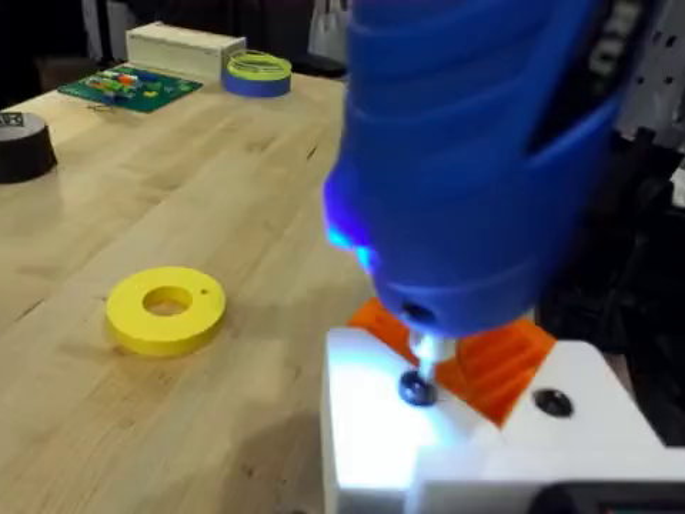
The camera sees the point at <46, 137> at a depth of 21.8 in.
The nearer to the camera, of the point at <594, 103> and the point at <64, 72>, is the point at <594, 103>.
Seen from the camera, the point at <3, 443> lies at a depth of 11.5 in.
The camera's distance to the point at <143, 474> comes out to 11.5 in.
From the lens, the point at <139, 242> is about 18.8 in away.
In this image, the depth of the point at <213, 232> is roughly 20.0 in.
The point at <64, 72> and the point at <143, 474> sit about 94.2 in from each other.
